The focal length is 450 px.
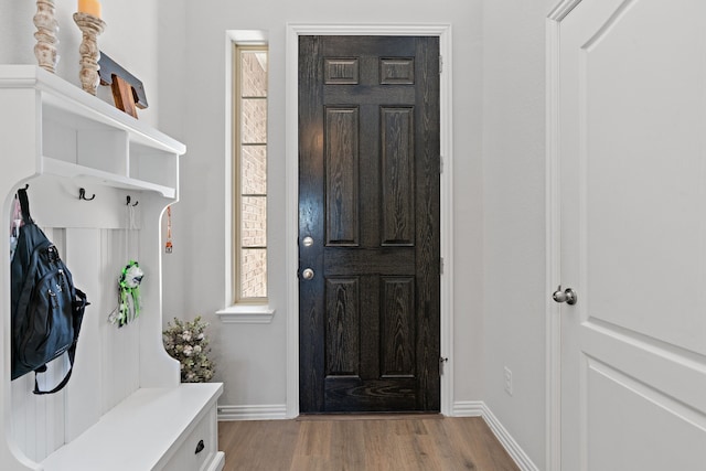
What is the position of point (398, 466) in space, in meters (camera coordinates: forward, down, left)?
(2.17, 1.10, -0.22)

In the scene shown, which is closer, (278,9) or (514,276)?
(514,276)

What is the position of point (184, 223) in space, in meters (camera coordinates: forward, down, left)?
(2.71, -0.07, 1.01)

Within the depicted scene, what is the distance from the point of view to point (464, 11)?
2754 millimetres

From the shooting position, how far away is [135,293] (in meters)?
1.92

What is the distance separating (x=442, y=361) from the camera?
2736mm

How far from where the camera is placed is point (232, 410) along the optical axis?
272 centimetres

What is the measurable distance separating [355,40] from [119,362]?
2139mm

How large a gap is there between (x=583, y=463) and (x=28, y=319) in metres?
1.80

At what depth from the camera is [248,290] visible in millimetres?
2908

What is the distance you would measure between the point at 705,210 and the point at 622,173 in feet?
1.09

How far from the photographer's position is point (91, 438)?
1554mm

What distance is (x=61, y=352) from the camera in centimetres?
131

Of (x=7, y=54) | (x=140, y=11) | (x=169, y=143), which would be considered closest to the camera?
(x=7, y=54)

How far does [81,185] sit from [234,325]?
4.46ft

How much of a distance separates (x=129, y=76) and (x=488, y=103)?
1.89 m

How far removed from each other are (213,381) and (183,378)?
38cm

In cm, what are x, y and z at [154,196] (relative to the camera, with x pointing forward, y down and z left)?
(200, -17, 87)

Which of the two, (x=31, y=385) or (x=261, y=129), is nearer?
(x=31, y=385)

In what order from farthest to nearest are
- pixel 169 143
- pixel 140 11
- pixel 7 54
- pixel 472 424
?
pixel 472 424
pixel 140 11
pixel 169 143
pixel 7 54

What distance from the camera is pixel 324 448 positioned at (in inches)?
92.3

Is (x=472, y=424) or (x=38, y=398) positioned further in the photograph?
(x=472, y=424)

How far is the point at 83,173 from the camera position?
1.25 metres
